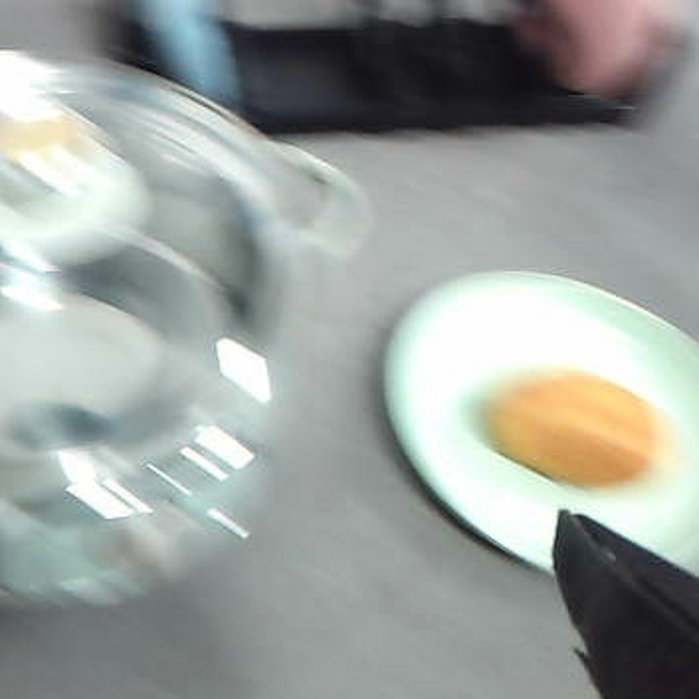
width of the potato in scene: 6.2 centimetres.
the steamer depth (from camera): 49.4 centimetres.
spatial distance the potato at (575, 430) to the steamer at (12, 319): 30.8 centimetres.
